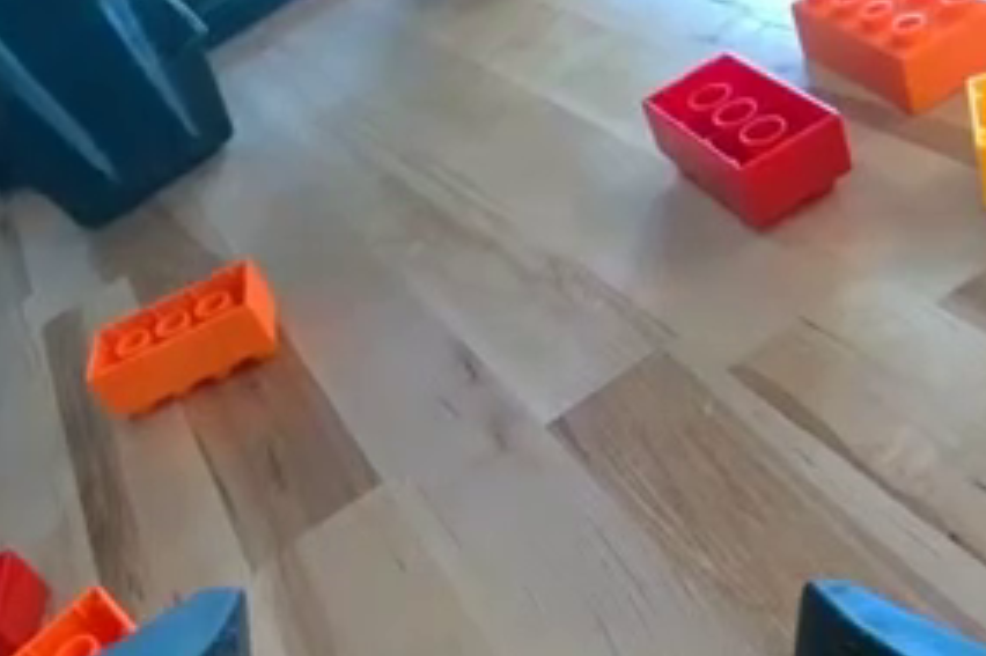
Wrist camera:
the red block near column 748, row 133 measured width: 3.6 centimeters
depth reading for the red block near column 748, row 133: 32.3 centimeters
